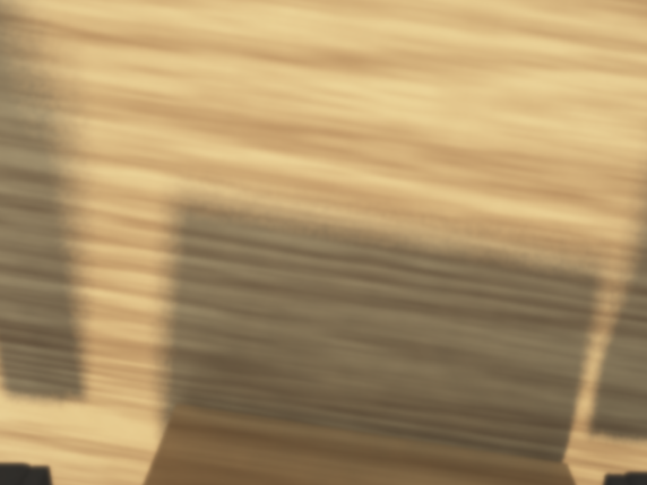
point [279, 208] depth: 9.4cm
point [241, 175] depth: 9.3cm
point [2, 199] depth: 9.5cm
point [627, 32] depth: 8.4cm
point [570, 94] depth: 8.7cm
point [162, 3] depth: 8.6cm
